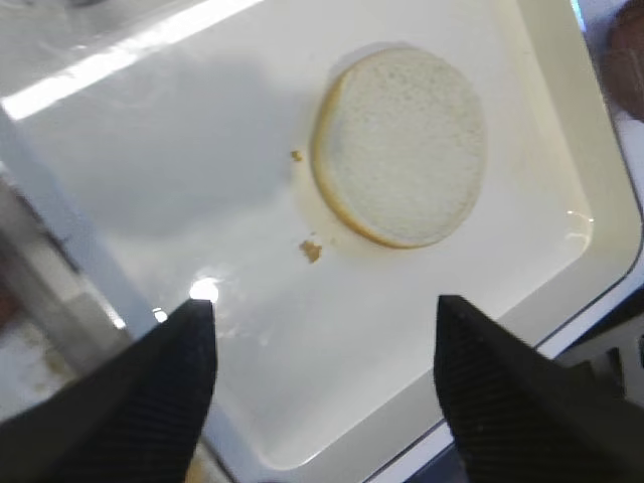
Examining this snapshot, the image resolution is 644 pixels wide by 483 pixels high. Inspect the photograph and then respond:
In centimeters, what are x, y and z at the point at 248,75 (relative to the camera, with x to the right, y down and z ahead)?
(-3.1, -5.9, 20.7)

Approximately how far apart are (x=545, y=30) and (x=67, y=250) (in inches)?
9.55

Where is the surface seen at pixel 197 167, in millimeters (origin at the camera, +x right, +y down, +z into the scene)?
(-52, -21, 205)

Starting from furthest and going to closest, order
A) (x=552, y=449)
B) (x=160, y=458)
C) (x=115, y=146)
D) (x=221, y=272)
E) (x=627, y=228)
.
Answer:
(x=627, y=228) > (x=221, y=272) > (x=115, y=146) > (x=160, y=458) > (x=552, y=449)

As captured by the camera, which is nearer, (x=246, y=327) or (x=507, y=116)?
(x=246, y=327)

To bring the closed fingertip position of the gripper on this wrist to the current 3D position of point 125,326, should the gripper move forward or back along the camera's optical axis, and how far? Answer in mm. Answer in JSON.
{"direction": "forward", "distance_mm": 74}

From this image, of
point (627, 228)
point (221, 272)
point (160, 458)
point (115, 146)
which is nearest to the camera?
point (160, 458)

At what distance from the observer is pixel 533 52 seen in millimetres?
259

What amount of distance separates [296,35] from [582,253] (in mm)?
206

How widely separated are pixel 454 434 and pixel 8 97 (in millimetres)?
182

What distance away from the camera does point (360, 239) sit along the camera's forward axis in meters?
0.238

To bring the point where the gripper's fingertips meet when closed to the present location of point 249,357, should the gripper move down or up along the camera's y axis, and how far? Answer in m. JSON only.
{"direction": "down", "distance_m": 0.036}

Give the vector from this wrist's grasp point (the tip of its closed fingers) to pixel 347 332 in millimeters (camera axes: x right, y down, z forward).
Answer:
(11, 29, 122)

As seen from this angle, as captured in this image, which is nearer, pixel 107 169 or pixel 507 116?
pixel 107 169

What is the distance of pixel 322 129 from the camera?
0.222 meters

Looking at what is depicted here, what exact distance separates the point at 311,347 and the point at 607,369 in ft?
1.430

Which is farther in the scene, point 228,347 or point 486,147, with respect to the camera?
point 486,147

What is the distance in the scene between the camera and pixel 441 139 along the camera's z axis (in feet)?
0.803

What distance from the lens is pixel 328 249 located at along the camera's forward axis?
0.232 meters

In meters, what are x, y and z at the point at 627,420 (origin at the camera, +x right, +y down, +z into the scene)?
(0.040, 0.027, 0.066)

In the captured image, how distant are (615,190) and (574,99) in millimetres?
56

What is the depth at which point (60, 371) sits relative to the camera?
202 mm

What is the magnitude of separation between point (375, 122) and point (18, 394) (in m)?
0.189

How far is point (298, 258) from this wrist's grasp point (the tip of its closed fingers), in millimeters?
108

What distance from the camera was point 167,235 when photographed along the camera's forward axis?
0.205 metres

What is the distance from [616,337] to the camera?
500 mm

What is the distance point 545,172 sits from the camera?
0.273 m
